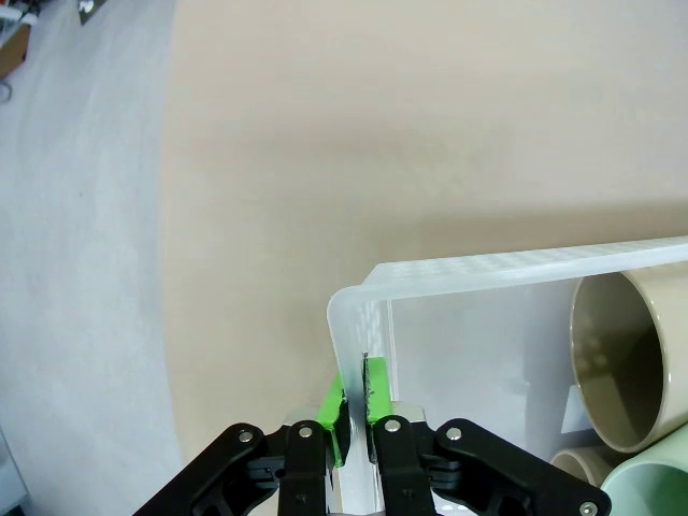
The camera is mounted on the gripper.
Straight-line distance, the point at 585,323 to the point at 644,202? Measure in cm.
About 7.9 cm.

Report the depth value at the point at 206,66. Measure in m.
About 0.230 m.

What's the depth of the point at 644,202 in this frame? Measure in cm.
About 17.4 cm.

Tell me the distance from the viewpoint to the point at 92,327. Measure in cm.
About 141.1 cm.

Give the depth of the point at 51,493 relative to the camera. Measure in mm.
About 1947 mm.

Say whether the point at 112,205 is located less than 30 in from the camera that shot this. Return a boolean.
False

